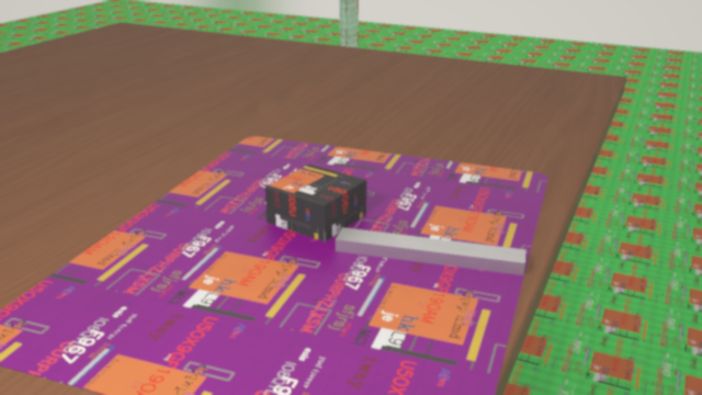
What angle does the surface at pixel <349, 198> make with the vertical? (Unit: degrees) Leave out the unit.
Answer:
1
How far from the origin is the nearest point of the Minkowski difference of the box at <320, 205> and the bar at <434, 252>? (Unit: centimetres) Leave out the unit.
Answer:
1.0
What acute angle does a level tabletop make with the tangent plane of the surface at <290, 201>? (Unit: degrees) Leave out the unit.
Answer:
89
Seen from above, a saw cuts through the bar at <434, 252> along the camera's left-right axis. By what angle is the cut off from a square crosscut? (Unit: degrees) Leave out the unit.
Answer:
75
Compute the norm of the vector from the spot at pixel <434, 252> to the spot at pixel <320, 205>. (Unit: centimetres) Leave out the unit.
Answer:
11.5
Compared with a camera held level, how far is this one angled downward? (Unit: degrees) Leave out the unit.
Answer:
25
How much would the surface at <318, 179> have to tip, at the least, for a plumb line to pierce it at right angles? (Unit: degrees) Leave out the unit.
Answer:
0
